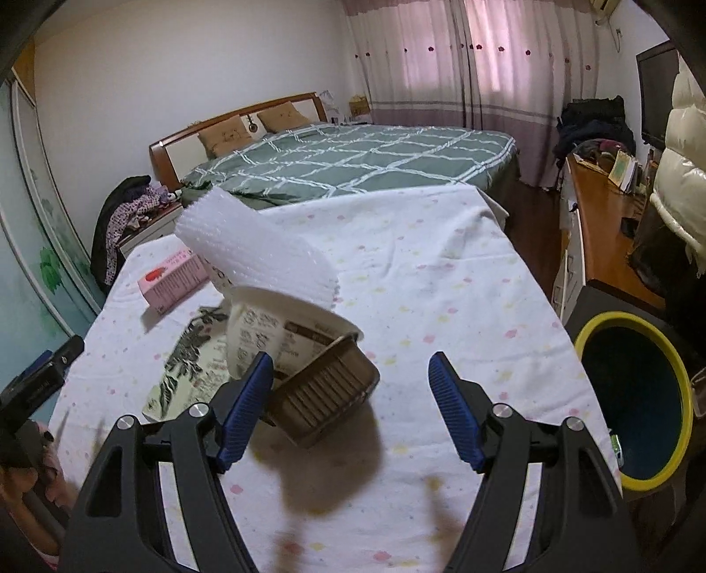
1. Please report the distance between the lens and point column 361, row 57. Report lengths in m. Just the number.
2.463
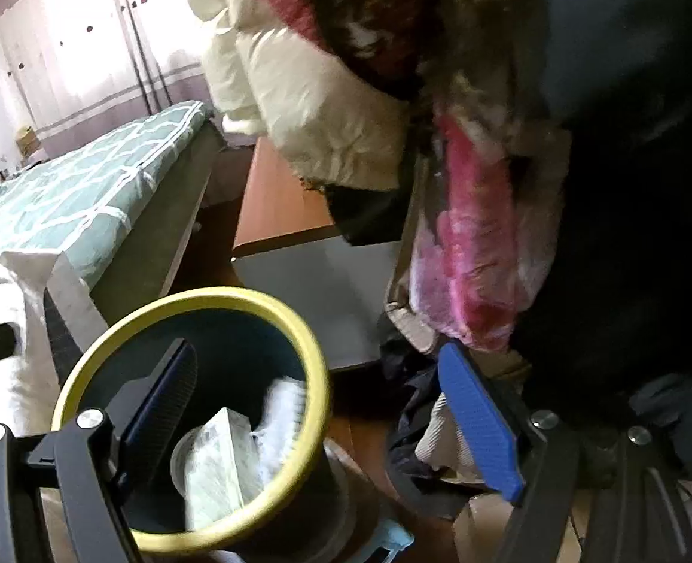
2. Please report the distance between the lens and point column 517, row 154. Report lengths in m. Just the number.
0.141
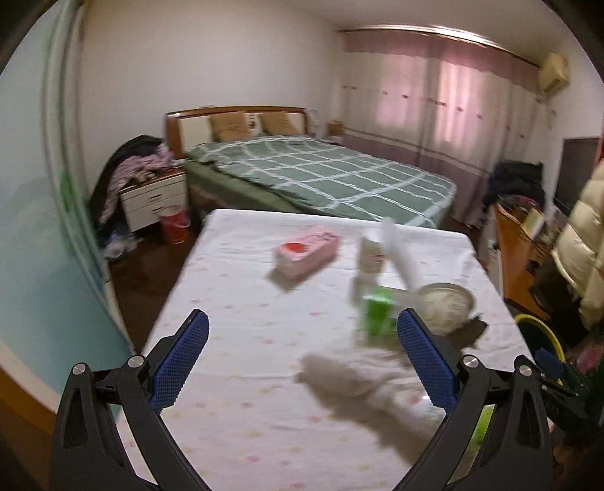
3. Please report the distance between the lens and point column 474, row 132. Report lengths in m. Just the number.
2.004
